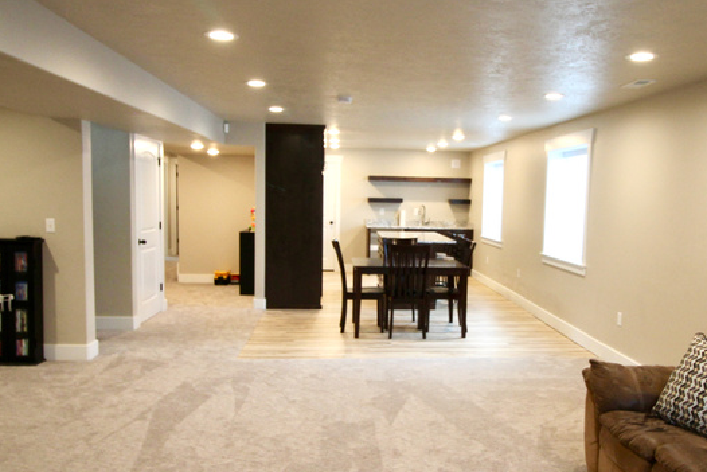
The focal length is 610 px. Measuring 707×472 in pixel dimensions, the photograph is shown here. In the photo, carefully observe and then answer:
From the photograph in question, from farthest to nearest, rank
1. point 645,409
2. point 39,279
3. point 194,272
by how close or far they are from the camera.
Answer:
point 194,272
point 39,279
point 645,409

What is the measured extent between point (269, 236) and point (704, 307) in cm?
518

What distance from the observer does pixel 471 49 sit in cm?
355

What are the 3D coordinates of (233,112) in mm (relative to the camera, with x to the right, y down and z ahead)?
(-1259, -1325, 6863)

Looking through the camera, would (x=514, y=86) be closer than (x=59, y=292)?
Yes

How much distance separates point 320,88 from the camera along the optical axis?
5.08m

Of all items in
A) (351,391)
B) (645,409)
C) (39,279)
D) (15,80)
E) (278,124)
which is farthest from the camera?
(278,124)

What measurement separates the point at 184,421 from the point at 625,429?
8.86ft

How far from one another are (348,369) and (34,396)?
232 cm

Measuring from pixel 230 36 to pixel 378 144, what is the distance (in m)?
6.63

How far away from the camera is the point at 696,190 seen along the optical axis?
417cm

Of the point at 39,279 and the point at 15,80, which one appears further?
the point at 39,279

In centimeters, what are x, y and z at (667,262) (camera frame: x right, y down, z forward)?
(244, 21, 449)

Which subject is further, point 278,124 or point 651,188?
point 278,124

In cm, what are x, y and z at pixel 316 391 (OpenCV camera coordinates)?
(-26, 118, 460)

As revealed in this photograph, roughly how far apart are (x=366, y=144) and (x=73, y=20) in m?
6.99

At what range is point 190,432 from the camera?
384cm

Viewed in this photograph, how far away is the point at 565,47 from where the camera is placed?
3.42 m

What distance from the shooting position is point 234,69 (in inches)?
176

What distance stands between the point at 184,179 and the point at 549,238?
5597 millimetres

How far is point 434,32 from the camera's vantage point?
326 centimetres

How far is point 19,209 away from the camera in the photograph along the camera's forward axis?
544cm

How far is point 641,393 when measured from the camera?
300 cm
